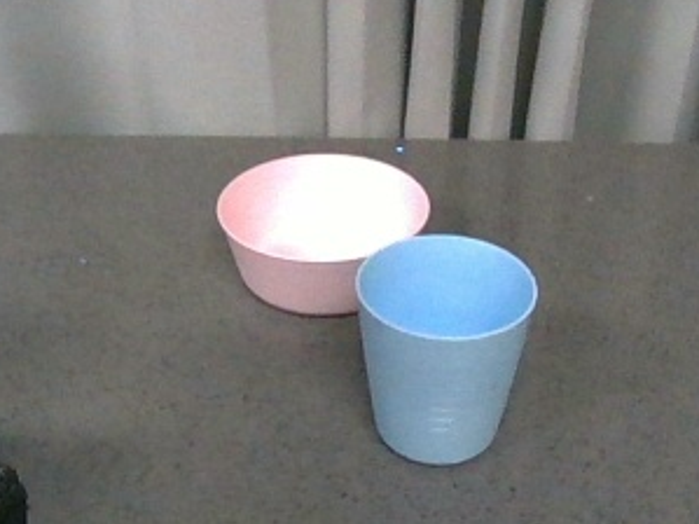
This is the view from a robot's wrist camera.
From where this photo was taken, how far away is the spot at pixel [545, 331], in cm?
around 50.3 centimeters
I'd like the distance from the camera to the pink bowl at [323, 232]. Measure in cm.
around 57.5 centimeters
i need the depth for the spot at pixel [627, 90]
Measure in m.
around 0.698 meters
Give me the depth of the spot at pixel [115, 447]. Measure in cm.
around 42.4 centimeters
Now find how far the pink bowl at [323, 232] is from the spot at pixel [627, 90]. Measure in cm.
around 27.7 centimeters
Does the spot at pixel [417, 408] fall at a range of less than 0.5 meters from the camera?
yes
